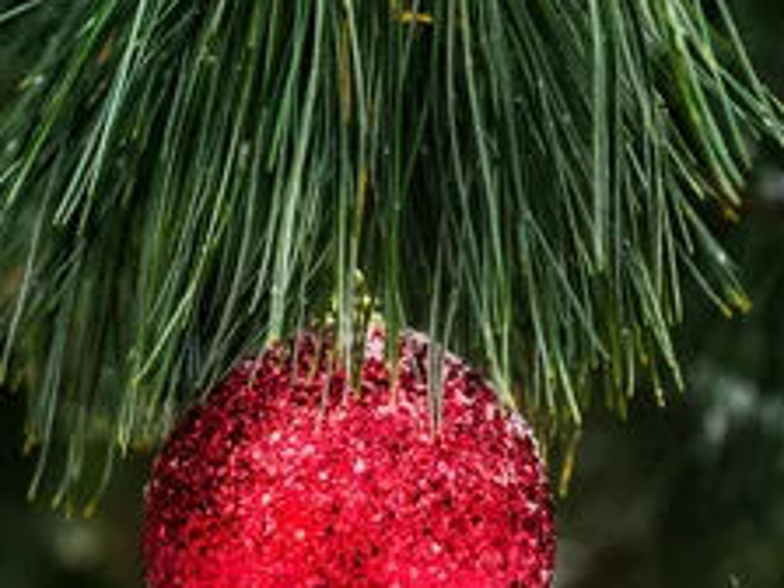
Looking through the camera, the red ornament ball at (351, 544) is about 584 millimetres away.
